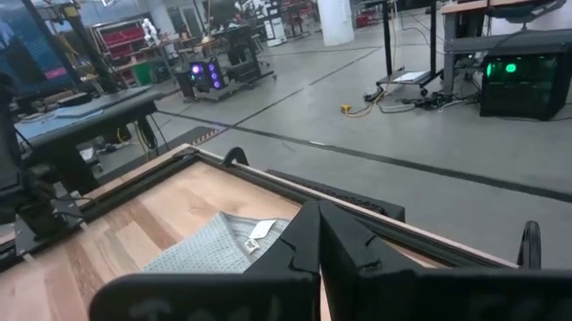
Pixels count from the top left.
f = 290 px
The offset in depth of the spot at pixel [458, 185] relative to the spot at pixel [85, 228] is 1.10 m.
The distance from the camera to the spot at pixel [303, 44] minus the distance to the spot at pixel [381, 152] comes out to 4.15 m.
Seen from the camera, of the spot at pixel [403, 66] and the spot at pixel [203, 152] the further one is the spot at pixel [403, 66].
